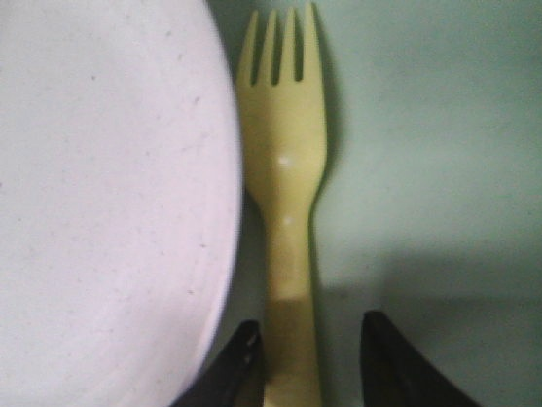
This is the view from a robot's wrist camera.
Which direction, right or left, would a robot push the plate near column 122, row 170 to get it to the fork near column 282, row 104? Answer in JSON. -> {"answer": "right"}
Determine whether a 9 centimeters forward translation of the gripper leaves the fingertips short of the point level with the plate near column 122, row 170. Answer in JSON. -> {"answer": false}
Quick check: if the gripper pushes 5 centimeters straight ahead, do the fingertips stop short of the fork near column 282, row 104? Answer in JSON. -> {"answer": false}
